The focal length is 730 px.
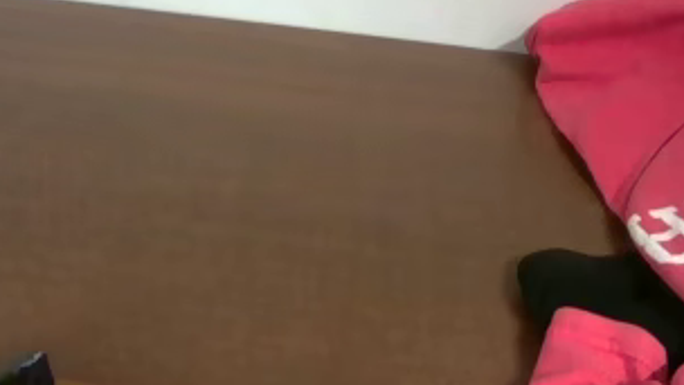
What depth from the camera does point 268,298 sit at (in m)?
0.352

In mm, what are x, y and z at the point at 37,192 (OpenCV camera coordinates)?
(-163, -1, 407)

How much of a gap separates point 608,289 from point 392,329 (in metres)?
0.107

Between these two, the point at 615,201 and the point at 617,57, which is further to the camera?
the point at 617,57

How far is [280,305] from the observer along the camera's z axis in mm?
348

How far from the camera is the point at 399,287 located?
14.26 inches

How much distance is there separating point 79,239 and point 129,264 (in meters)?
0.032

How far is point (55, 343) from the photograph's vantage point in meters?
0.323

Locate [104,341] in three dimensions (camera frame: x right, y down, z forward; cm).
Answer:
(-10.0, 6.2, 32.5)

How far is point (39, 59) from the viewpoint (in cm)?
53.6

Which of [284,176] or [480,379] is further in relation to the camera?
[284,176]

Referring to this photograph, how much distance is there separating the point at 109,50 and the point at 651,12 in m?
0.409

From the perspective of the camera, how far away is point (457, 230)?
1.320 ft

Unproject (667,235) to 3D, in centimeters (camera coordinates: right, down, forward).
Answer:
(16.7, 2.2, 36.6)

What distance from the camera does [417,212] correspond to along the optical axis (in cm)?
41.4

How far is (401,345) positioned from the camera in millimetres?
332

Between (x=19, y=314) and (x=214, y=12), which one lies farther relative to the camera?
(x=214, y=12)

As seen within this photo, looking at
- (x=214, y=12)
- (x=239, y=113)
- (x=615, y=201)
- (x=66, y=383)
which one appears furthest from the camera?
(x=214, y=12)

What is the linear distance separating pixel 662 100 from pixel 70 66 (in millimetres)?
418

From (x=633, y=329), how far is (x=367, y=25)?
37.9cm

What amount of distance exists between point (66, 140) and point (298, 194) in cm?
14.8

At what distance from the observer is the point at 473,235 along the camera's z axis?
399 mm

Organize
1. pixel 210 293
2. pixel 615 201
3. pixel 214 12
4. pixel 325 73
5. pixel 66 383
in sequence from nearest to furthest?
pixel 66 383, pixel 210 293, pixel 615 201, pixel 325 73, pixel 214 12
